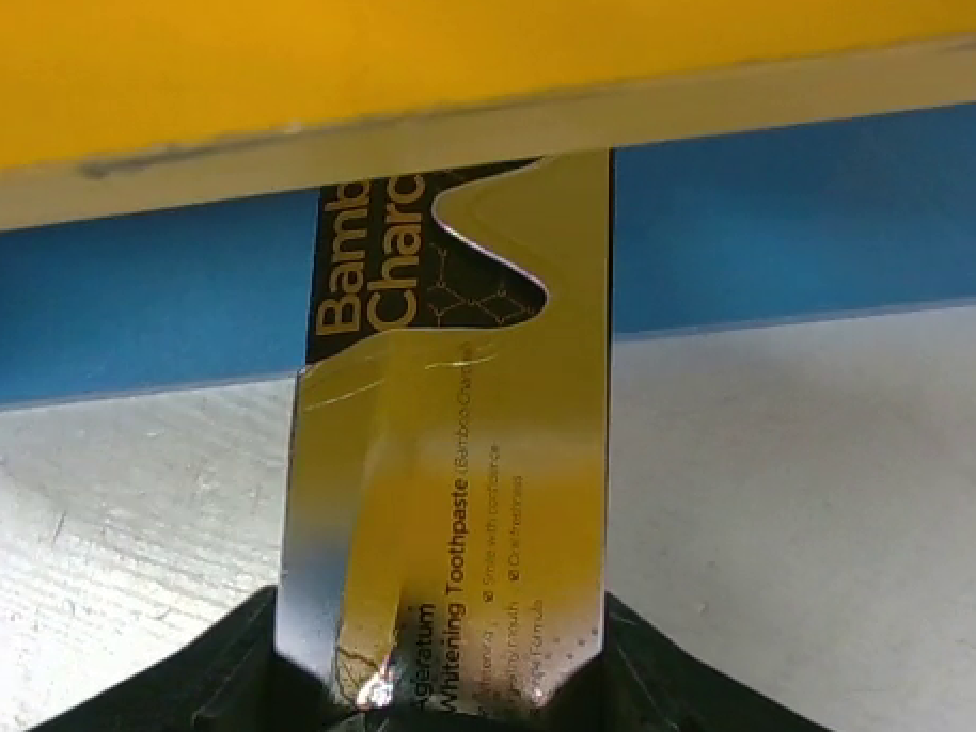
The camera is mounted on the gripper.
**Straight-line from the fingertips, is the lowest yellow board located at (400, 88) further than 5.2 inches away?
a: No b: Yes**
a

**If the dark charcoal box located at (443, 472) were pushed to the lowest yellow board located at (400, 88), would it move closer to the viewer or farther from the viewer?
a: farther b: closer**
b

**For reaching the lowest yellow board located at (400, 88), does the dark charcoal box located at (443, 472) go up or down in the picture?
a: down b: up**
b

